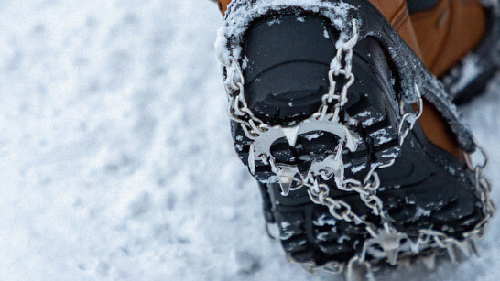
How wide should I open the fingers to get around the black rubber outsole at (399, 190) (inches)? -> 4.6 inches
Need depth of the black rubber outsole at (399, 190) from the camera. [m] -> 0.578 metres
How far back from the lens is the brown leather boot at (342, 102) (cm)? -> 48.2 centimetres
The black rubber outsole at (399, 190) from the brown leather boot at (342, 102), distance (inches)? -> 5.0 inches
